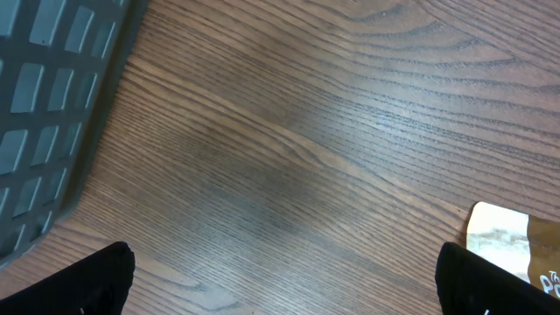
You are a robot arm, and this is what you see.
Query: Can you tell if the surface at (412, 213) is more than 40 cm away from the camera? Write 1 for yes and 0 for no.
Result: 0
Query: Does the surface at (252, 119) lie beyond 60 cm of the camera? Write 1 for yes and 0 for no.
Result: 0
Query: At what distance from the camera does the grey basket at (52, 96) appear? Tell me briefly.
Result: The distance between the lens and the grey basket at (52, 96) is 16.3 cm.
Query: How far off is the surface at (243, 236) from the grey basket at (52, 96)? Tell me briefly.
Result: The Euclidean distance from the grey basket at (52, 96) to the surface at (243, 236) measures 16.9 cm.
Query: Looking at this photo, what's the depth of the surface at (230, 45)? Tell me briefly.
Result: Looking through the camera, the surface at (230, 45) is about 22.9 cm away.
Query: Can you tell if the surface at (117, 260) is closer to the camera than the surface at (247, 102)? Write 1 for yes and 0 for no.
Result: 1
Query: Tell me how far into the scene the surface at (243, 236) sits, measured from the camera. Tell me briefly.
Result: In camera coordinates, the surface at (243, 236) has a depth of 25.1 cm.
